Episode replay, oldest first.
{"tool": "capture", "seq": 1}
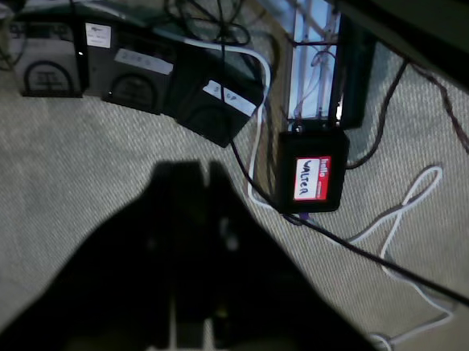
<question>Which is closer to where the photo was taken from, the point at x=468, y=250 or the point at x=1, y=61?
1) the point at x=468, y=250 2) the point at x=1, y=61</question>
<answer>2</answer>
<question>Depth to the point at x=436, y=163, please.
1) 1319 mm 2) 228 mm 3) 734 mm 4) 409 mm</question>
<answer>3</answer>
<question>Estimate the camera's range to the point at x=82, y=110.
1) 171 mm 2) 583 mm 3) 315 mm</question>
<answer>2</answer>
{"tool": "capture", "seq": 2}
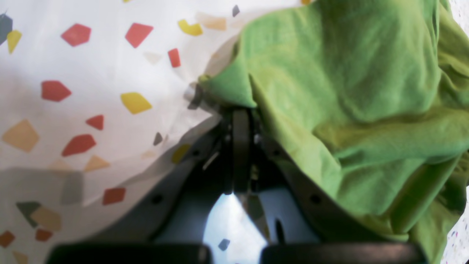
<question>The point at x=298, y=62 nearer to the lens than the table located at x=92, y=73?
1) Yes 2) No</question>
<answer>2</answer>
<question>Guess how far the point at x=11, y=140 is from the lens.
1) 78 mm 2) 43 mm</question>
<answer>1</answer>
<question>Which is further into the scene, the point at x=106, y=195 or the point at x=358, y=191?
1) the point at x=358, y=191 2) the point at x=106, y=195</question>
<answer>1</answer>
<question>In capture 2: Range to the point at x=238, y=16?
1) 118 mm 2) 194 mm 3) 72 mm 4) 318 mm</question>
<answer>1</answer>
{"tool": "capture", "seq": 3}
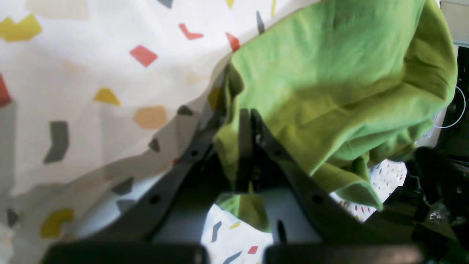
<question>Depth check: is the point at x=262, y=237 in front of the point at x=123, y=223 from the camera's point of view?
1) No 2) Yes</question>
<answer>1</answer>
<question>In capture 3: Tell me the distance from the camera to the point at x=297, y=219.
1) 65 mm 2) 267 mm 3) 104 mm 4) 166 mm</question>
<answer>1</answer>
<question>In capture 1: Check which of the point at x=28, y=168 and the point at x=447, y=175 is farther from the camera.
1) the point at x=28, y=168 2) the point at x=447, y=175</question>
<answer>2</answer>
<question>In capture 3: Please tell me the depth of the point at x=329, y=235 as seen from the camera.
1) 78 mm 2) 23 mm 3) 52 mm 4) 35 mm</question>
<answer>3</answer>
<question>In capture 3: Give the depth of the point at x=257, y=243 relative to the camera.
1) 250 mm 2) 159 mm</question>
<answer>2</answer>
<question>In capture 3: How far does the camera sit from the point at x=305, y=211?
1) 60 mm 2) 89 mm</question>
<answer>1</answer>
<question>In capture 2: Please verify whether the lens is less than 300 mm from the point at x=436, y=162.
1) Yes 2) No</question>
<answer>1</answer>
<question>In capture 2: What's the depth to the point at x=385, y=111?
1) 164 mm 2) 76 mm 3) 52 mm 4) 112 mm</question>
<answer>1</answer>
